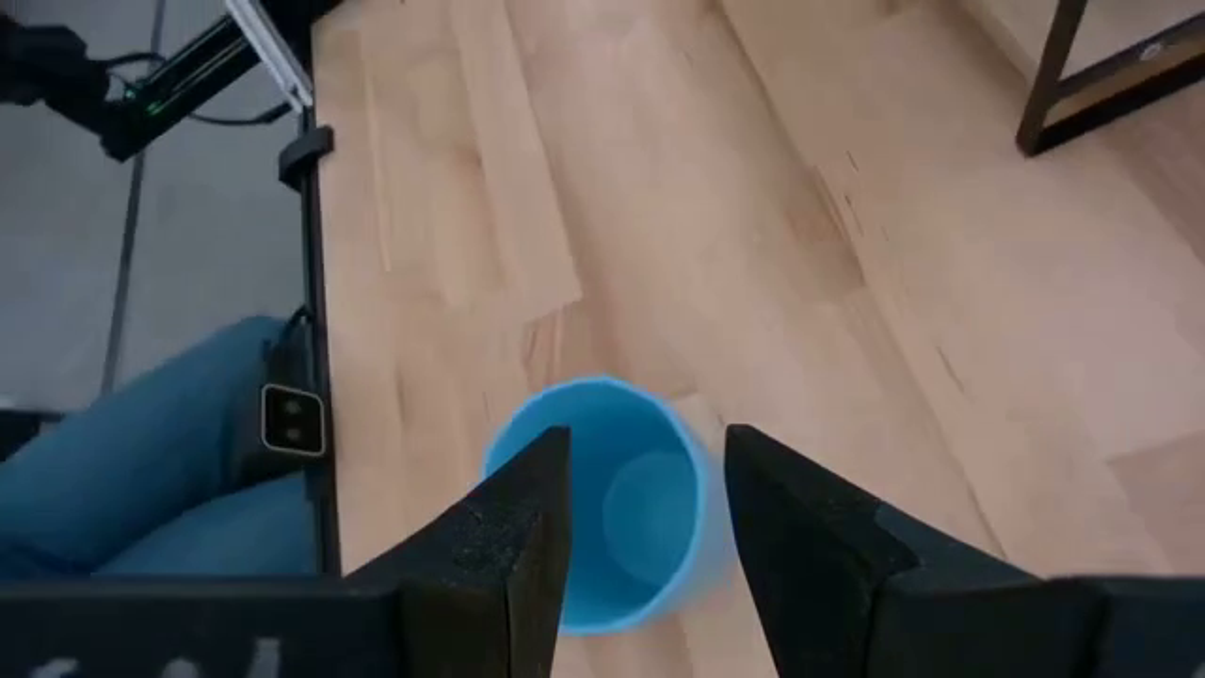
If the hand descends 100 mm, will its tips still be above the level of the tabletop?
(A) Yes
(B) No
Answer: (A)
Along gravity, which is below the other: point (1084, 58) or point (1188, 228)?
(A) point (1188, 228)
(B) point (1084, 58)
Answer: (A)
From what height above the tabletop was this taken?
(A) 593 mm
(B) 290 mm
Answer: (B)
